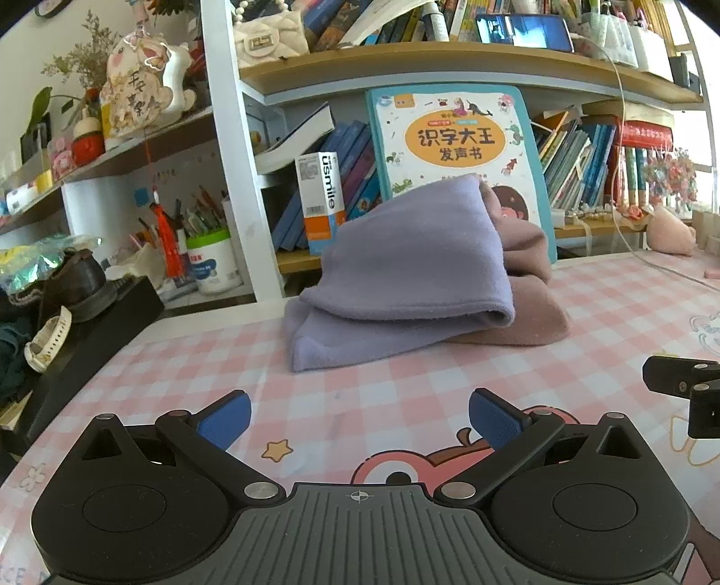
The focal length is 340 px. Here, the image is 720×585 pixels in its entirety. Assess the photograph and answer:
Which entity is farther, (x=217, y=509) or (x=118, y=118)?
(x=118, y=118)

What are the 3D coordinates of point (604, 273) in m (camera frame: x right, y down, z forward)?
(0.327, -0.050, 0.365)

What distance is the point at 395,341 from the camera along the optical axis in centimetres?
27.8

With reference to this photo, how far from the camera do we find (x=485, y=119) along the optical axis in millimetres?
406

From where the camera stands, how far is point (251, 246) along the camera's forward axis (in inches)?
17.13

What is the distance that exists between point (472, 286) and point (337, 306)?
121mm

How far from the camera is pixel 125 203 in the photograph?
0.640 metres

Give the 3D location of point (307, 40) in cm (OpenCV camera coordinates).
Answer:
(-7.9, -40.1, 37.7)

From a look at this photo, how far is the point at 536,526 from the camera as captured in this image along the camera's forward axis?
43 millimetres

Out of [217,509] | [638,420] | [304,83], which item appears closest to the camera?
[217,509]

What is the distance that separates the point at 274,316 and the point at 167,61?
39.7cm

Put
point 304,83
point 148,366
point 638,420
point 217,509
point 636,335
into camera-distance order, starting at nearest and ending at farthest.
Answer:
point 217,509, point 638,420, point 636,335, point 148,366, point 304,83

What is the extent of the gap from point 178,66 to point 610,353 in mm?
622

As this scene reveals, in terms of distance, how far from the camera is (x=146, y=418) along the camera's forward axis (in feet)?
0.778

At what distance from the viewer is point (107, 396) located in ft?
0.903

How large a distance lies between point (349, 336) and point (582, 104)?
2.361 feet

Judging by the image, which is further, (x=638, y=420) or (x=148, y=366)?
(x=148, y=366)

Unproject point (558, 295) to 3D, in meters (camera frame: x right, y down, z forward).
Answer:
(0.222, -0.017, 0.332)

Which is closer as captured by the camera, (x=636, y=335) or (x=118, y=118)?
(x=636, y=335)

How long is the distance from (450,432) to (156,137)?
59.0 cm

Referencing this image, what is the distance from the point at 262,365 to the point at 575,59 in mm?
607

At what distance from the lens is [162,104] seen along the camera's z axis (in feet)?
1.117

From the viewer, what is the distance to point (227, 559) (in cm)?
4.0
